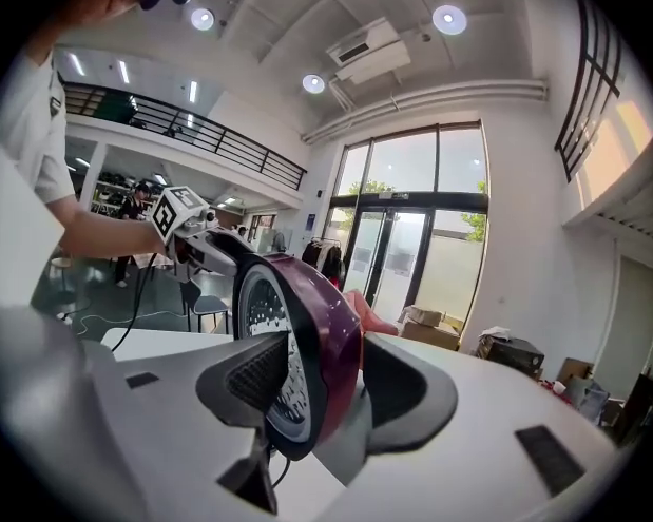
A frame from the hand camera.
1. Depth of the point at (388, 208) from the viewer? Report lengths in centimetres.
307.0 cm
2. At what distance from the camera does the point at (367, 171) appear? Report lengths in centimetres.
356.8 cm
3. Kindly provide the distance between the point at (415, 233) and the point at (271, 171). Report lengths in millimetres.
4092 mm
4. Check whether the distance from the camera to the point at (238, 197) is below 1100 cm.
Yes
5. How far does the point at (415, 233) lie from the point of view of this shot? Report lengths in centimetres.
267.2 cm
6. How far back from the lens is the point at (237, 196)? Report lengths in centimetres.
513.5 cm
